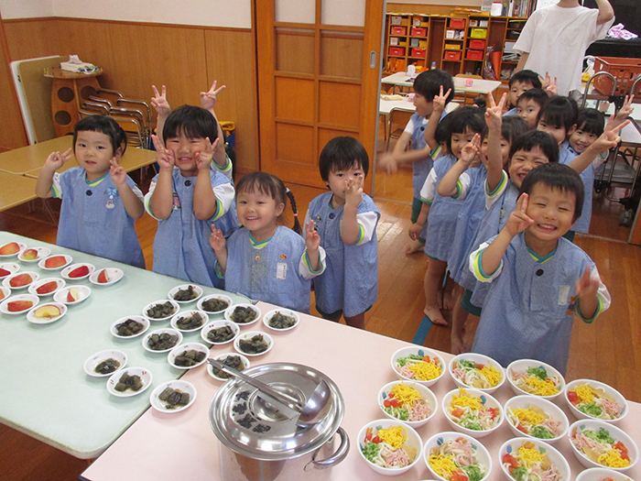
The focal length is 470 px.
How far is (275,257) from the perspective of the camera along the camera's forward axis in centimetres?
172

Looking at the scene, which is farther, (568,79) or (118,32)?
(118,32)

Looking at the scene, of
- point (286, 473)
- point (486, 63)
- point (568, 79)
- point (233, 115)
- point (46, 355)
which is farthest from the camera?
point (486, 63)

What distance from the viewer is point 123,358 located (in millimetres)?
1284

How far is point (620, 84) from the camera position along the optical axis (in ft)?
11.7

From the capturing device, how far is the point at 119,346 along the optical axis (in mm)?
1343

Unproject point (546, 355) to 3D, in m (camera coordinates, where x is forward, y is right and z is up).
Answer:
(1.51, 0.72, -0.36)

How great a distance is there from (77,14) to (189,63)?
151 cm

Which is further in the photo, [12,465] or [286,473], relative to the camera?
[12,465]

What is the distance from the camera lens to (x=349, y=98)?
13.8ft

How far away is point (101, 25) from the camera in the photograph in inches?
198

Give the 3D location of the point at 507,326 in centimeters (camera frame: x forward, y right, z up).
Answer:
(150, 59, -27)

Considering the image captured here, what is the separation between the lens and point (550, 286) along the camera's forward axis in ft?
4.65

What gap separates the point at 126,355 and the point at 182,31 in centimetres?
420

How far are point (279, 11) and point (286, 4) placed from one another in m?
0.09

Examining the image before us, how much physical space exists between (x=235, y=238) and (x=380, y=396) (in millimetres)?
867

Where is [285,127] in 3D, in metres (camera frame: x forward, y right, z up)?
(4.59, -0.34, 1.09)

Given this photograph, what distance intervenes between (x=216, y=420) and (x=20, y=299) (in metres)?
0.99

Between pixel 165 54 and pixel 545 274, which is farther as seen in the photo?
pixel 165 54

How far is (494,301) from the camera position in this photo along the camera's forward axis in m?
1.50

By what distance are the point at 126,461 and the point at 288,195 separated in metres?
1.48

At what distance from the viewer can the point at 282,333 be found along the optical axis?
4.62ft

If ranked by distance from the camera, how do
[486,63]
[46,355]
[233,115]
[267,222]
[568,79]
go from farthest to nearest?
[486,63]
[233,115]
[568,79]
[267,222]
[46,355]
